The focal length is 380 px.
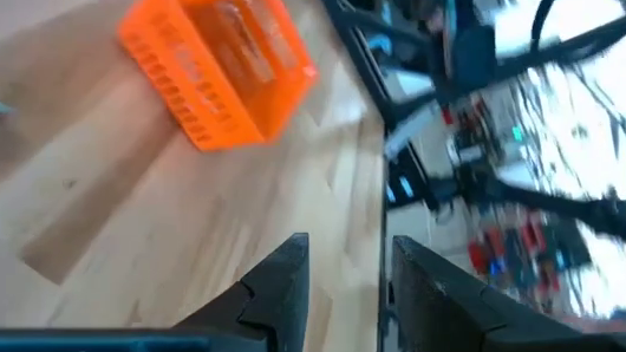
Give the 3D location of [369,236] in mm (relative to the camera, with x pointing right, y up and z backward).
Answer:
(73, -79, -495)

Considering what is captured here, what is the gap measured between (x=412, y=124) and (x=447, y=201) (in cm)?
29.2

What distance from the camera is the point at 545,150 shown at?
344.3 centimetres

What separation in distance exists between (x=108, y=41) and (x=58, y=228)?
117 mm

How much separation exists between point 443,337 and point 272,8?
0.319m

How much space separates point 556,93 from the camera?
3.383 meters

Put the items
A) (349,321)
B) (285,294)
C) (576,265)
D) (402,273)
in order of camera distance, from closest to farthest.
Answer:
(285,294), (402,273), (349,321), (576,265)

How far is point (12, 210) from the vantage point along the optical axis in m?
0.157

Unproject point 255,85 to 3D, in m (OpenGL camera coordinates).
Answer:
(-0.052, 0.083, -0.355)

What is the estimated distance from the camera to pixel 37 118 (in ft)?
0.584

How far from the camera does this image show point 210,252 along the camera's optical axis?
244 millimetres

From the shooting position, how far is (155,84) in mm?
243

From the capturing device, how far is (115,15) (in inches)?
9.36

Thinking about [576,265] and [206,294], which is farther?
[576,265]

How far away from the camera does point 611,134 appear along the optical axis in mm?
3161

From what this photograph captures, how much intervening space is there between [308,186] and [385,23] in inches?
18.53

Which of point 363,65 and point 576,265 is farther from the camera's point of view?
point 576,265
